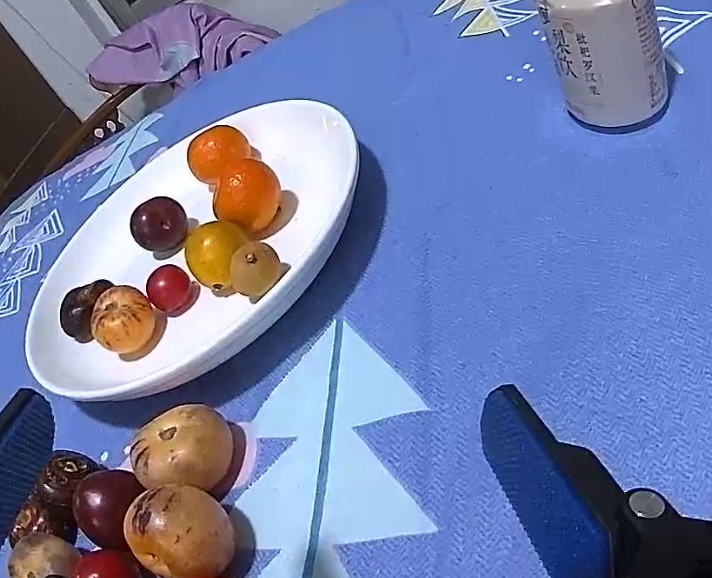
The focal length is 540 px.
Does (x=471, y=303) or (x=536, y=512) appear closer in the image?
(x=536, y=512)

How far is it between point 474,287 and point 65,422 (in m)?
0.257

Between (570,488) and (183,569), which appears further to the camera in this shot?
(183,569)

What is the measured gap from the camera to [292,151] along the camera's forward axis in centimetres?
36.8

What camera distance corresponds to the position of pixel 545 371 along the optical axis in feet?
0.648

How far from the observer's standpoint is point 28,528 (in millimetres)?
214

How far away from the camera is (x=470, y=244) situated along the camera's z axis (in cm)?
25.7

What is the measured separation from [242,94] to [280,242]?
261 mm

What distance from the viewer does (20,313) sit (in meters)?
0.432

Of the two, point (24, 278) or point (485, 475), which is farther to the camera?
point (24, 278)

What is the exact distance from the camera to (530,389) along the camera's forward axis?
196mm

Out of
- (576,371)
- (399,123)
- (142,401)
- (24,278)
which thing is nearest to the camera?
(576,371)

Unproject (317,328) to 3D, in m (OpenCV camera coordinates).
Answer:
(-0.019, 0.019, 0.265)

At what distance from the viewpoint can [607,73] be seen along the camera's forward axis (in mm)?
232

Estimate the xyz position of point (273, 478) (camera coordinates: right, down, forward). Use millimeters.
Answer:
(-33, 82, 218)

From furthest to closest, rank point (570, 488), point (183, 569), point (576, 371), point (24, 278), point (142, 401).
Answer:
1. point (24, 278)
2. point (142, 401)
3. point (576, 371)
4. point (183, 569)
5. point (570, 488)

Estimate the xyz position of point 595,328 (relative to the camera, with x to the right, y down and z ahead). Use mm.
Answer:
(96, 17, 199)

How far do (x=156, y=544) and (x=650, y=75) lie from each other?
30.7 centimetres

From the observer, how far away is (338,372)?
0.242m

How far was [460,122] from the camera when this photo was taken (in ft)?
1.070

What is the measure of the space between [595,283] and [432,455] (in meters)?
0.097

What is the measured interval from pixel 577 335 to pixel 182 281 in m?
0.215
